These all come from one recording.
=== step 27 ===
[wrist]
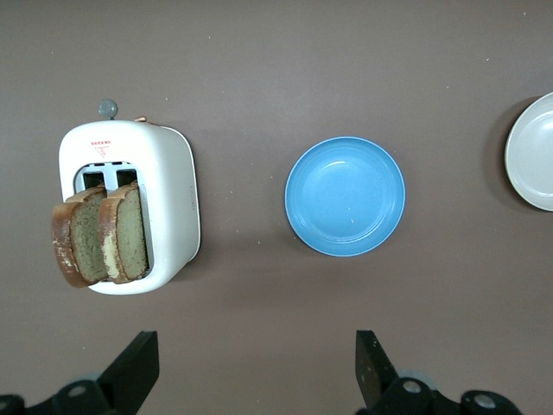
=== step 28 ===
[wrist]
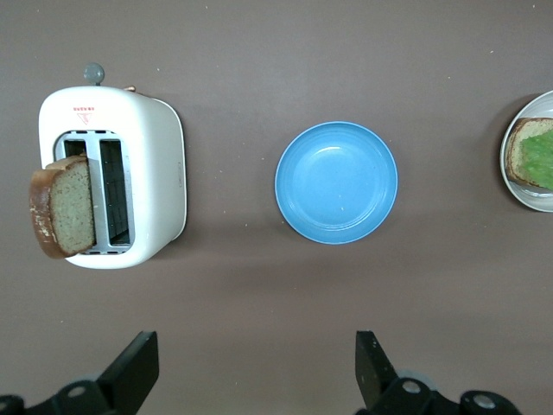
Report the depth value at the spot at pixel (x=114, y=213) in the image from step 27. It's about 34.7 centimetres away.
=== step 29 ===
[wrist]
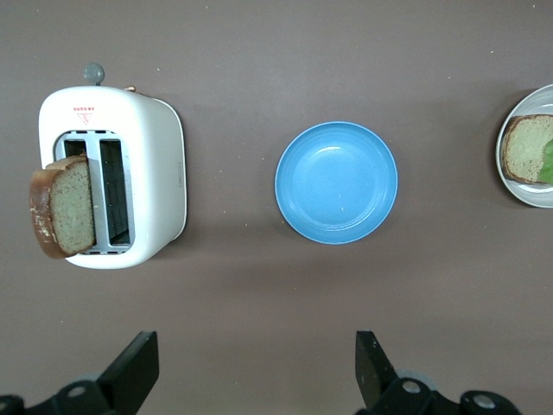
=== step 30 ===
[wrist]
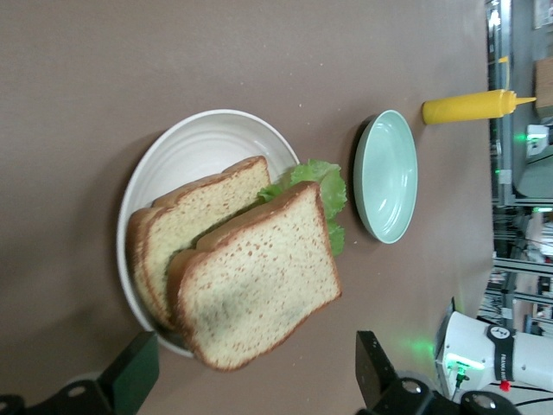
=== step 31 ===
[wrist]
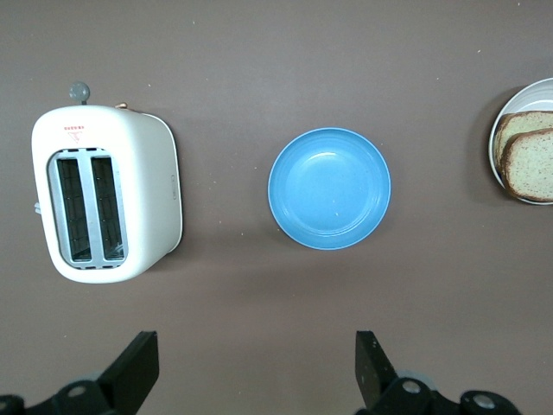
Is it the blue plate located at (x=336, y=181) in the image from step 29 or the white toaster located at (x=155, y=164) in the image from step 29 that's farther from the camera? My answer is the blue plate.
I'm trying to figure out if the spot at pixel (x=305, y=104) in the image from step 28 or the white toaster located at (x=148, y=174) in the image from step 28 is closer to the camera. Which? It looks like the white toaster located at (x=148, y=174) in the image from step 28 is nearer.
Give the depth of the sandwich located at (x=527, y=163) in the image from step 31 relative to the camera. About 51.2 centimetres.
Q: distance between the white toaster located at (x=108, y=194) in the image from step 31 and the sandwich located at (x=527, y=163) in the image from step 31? About 60.9 centimetres apart.
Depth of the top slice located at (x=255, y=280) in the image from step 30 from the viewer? The top slice located at (x=255, y=280) in the image from step 30 sits about 25.7 centimetres away.
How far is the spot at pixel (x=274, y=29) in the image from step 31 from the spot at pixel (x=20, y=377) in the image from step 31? About 76.5 centimetres.
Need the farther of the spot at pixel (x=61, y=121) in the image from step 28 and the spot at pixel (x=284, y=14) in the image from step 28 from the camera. The spot at pixel (x=284, y=14) in the image from step 28, I'd say.
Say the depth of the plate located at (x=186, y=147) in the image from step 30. 25.8 centimetres, roughly.
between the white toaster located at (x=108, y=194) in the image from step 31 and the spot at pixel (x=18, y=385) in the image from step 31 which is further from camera It would be the spot at pixel (x=18, y=385) in the image from step 31.
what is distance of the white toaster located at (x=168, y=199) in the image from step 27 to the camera It's roughly 42.6 centimetres from the lens.
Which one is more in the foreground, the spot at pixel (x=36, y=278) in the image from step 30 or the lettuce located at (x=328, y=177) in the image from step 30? The nearer one is the spot at pixel (x=36, y=278) in the image from step 30.
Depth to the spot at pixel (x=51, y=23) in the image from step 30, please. I'd say 19.5 centimetres.
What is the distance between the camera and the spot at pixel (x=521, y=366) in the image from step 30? 73.4 centimetres.
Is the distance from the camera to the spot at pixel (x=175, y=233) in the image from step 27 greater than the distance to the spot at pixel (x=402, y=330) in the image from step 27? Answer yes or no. no
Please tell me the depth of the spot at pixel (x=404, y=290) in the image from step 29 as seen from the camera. Roughly 59.6 centimetres.
